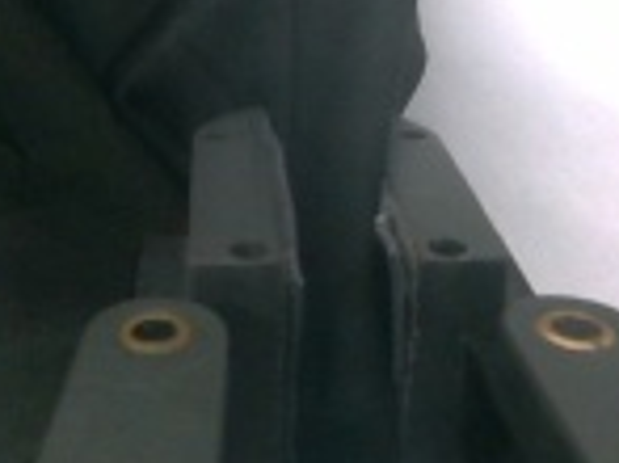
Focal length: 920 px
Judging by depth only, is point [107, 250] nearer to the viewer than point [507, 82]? Yes
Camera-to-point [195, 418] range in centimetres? ~6.3 centimetres
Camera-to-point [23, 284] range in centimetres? ~13.8 centimetres
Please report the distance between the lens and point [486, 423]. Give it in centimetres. ~7.6 centimetres
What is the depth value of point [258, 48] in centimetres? ~12.2 centimetres
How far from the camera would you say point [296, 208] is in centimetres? ~10.5 centimetres
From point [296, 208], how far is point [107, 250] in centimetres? ~4.4 centimetres
